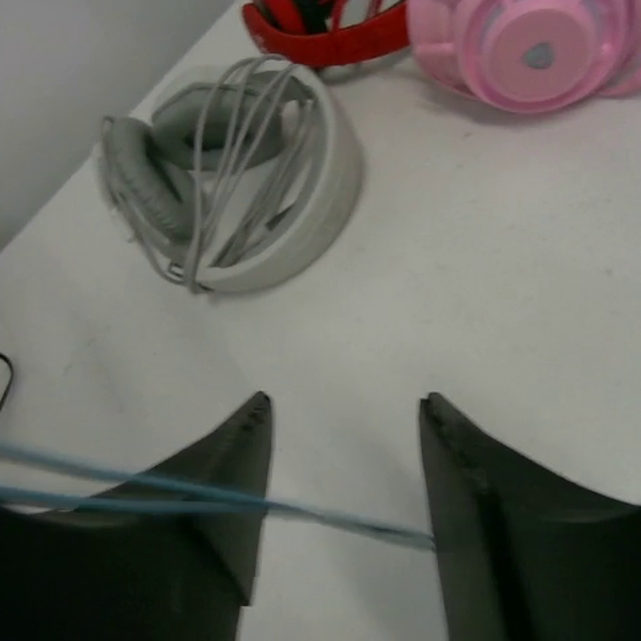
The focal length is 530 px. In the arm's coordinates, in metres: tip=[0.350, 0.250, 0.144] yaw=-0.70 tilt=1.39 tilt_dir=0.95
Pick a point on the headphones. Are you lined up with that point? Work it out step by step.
Headphones: pixel (219, 126)
Where the gripper would land if lowered vertically: (479, 504)
Error right in the image ≈ -0.155 m
Error up in the image ≈ 0.299 m
Image right, in the arm's axes = (cos(yaw), sin(yaw)) = (cos(-0.70), sin(-0.70)) = (0.765, -0.644)
Image up, in the arm's axes = (-sin(yaw), cos(yaw)) = (0.644, 0.765)
Move = error right × image right + error up × image up = -0.155 × (0.765, -0.644) + 0.299 × (0.644, 0.765) = (0.074, 0.329) m
Goal = tip + move = (0.350, 0.250) + (0.074, 0.329) = (0.424, 0.579) m
Length of the move = √(0.074² + 0.329²) = 0.337 m
Lined up (within 0.02 m)? 0.337 ≥ 0.02, so no
